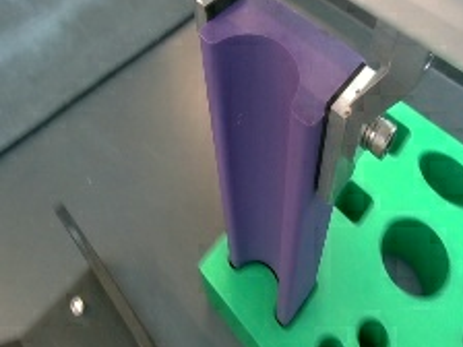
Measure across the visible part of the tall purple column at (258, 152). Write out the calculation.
Actual span ~ 14.4 cm
Edge pixels: (235, 264), (289, 8)
Apparent span = sqrt((289 - 235)**2 + (264 - 8)**2) = 262 px
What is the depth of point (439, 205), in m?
0.265
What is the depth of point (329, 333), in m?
0.220
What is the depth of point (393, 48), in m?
0.088
